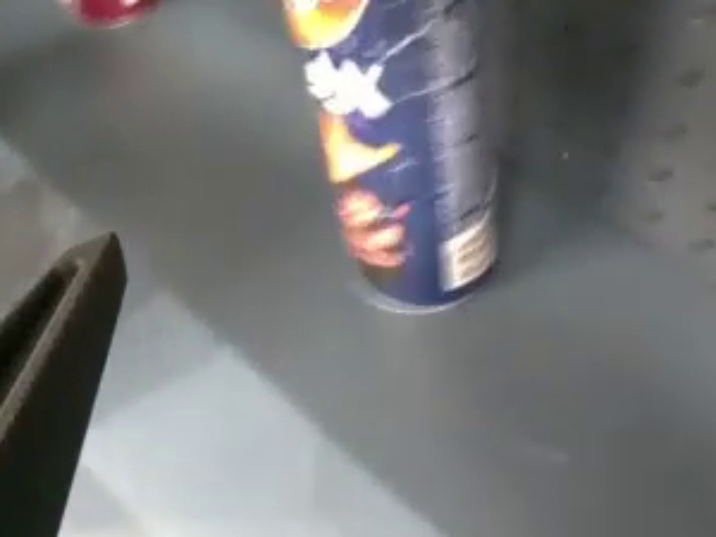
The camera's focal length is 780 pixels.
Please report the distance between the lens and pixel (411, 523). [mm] around 285 millimetres
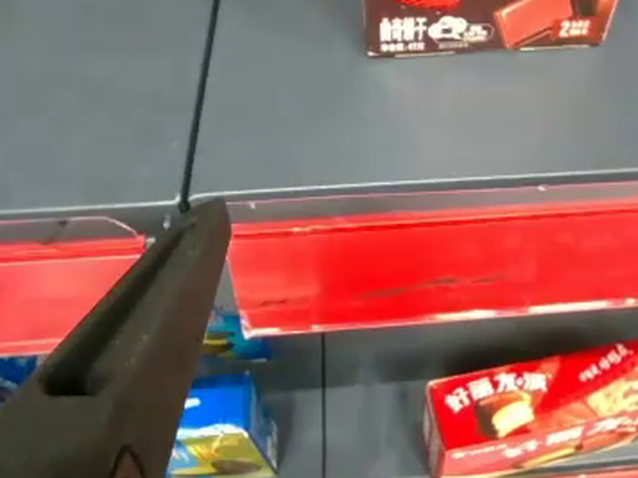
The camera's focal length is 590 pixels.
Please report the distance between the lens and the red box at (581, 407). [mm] around 416 millimetres
